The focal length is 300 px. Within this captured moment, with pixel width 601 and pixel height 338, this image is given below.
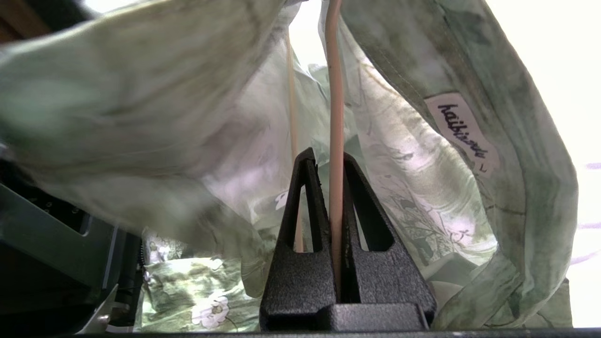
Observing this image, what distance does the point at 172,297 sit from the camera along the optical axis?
34.4 cm

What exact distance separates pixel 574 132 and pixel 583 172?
0.202 ft

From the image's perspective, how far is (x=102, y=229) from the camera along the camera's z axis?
395 millimetres

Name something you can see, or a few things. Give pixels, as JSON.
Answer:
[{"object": "pale green leaf-print shirt", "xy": [141, 94]}, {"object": "hanger", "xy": [335, 118]}]

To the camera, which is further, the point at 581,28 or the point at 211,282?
the point at 581,28

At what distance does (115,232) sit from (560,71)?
659mm

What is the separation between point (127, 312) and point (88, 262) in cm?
15.3

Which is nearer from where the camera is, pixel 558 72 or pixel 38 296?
pixel 38 296

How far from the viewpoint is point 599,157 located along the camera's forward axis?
0.335m

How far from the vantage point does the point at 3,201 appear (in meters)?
0.250

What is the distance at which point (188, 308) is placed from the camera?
0.321 m

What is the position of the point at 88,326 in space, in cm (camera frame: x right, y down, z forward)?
(-25.1, 18.3, 35.0)

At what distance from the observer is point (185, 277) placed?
1.146 feet

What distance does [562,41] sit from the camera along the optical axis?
440 mm

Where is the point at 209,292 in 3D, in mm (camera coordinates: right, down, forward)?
(-100, 132, 325)

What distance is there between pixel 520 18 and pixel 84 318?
758mm

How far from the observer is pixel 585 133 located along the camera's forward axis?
0.355 metres

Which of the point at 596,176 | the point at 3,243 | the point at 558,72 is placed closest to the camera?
the point at 3,243
